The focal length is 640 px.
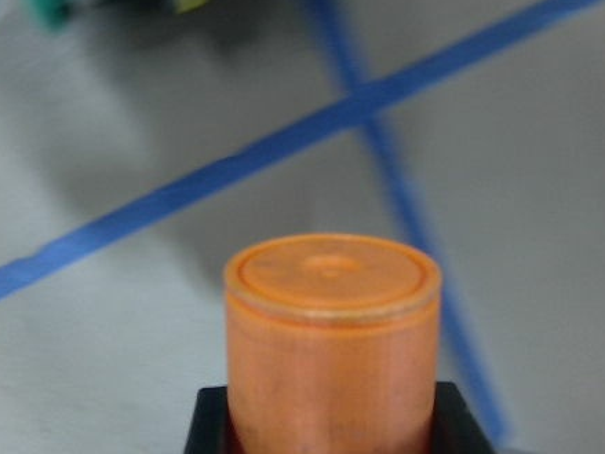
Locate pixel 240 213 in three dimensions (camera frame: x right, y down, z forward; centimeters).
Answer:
(-2.1, -0.4, 21.7)

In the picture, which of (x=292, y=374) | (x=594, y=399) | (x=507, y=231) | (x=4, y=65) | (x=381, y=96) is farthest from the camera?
(x=594, y=399)

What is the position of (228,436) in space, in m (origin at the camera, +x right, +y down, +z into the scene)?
(-0.017, 0.047, 0.145)

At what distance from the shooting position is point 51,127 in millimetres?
198

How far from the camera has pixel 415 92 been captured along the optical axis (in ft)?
0.70

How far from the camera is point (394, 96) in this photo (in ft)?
0.70

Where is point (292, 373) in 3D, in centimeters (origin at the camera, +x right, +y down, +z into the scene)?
(-0.2, 3.0, 13.1)

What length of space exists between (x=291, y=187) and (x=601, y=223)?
117mm

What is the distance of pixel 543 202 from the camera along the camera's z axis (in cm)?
23.5

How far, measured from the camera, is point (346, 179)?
0.22 metres

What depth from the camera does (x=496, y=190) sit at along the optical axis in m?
0.23

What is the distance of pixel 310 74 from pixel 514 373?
0.14 meters

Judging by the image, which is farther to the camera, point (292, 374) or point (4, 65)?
point (4, 65)

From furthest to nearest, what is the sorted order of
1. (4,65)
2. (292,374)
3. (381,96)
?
(381,96)
(4,65)
(292,374)

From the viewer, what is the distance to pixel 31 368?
222 mm

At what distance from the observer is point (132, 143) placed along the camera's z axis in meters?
0.20

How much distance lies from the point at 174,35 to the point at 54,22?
0.04 meters

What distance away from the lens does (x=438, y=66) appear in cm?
21.3

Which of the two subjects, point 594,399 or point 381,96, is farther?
point 594,399

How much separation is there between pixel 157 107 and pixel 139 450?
0.417 ft

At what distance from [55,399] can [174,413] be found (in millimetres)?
42

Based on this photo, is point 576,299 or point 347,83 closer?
point 347,83
